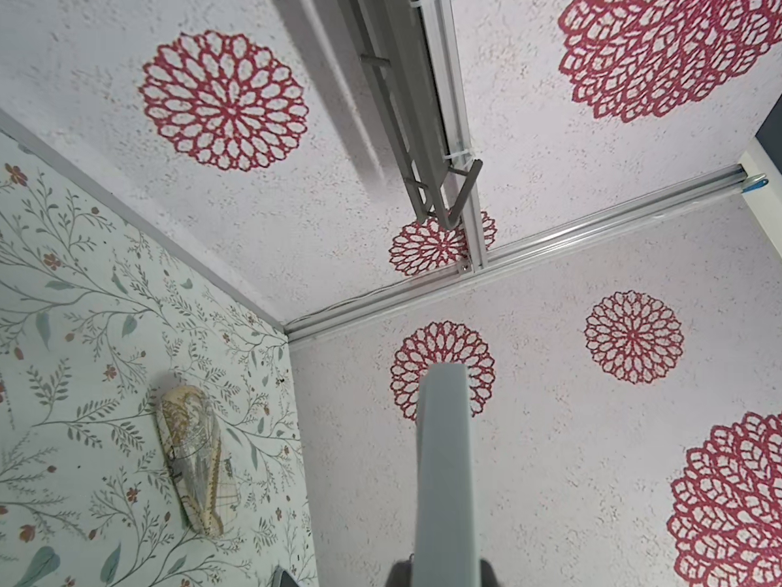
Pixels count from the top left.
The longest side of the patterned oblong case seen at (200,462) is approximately 15.6 cm.
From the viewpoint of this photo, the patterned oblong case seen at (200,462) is 46.1 cm away.
